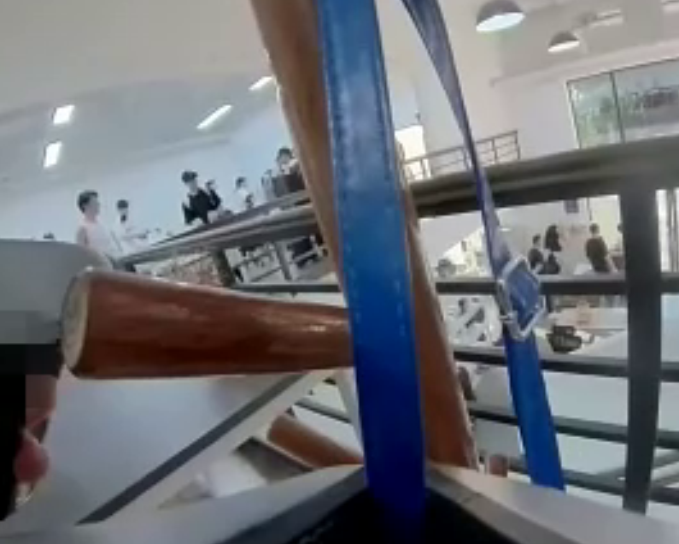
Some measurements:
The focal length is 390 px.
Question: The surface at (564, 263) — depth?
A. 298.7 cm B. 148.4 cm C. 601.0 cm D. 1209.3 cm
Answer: C. 601.0 cm

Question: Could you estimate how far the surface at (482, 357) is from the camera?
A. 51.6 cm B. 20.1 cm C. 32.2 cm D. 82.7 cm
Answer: D. 82.7 cm

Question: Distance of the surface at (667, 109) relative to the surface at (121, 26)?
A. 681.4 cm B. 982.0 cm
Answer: A. 681.4 cm

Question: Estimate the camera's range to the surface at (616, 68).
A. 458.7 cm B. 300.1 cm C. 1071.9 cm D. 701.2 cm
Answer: A. 458.7 cm

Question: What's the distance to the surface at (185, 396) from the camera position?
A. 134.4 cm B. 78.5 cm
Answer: B. 78.5 cm

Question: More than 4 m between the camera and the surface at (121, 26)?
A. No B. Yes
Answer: A. No

